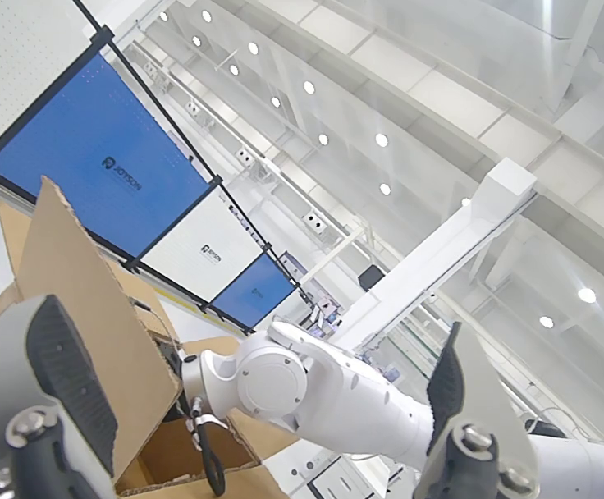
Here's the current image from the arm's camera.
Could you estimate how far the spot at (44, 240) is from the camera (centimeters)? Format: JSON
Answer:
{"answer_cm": 31}
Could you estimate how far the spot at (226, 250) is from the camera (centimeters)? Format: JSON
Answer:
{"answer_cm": 420}
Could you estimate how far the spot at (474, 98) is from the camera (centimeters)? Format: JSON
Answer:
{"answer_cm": 539}
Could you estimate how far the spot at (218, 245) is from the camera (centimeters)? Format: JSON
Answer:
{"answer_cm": 406}
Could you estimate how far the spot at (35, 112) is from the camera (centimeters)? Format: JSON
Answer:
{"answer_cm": 217}
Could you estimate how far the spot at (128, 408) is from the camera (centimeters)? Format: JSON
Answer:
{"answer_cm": 25}
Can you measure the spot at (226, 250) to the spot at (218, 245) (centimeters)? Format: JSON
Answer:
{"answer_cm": 15}
